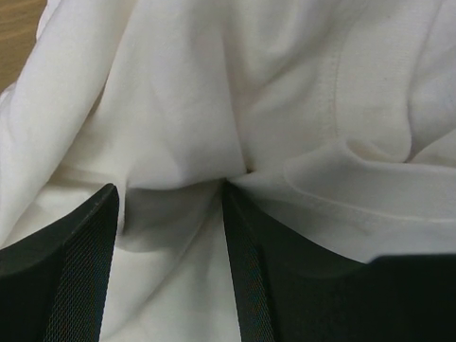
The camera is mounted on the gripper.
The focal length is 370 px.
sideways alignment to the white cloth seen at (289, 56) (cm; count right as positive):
+4.1
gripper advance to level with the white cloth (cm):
1.9
